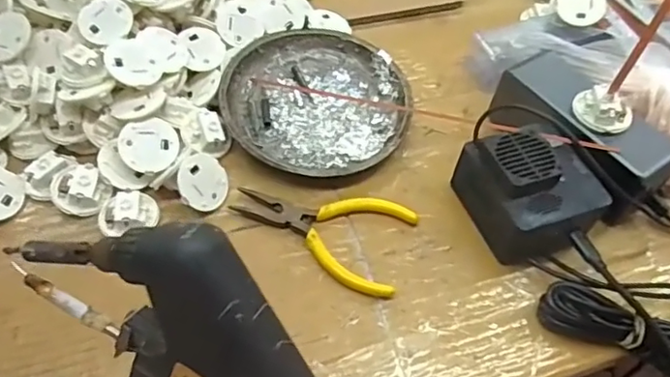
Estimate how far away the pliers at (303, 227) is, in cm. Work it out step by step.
Edge pixels: (228, 206), (417, 222)
Actual span across the line of sight ~ 12.8 cm
Apparent span = sqrt((417 - 228)**2 + (222 - 206)**2) = 190 px
Focal length ~ 570 px
Depth = focal length * actual span / apparent span = 570 * 12.8 / 190 = 38.4 cm
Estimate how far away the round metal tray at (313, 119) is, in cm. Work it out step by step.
Edge pixels: (218, 102), (411, 102)
Actual span across the line of sight ~ 15.1 cm
Apparent span = 411 - 218 = 193 px
Depth = focal length * actual span / apparent span = 570 * 15.1 / 193 = 44.6 cm
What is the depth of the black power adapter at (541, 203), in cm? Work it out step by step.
Edge pixels: (493, 134), (565, 248)
Actual span across the line of sight ~ 9.2 cm
Apparent span = sqrt((565 - 493)**2 + (248 - 134)**2) = 135 px
Depth = focal length * actual span / apparent span = 570 * 9.2 / 135 = 38.8 cm
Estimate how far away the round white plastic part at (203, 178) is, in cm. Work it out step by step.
Edge pixels: (203, 152), (203, 212)
Actual span across the line of sight ~ 4.1 cm
Apparent span = 212 - 152 = 60 px
Depth = focal length * actual span / apparent span = 570 * 4.1 / 60 = 39.0 cm
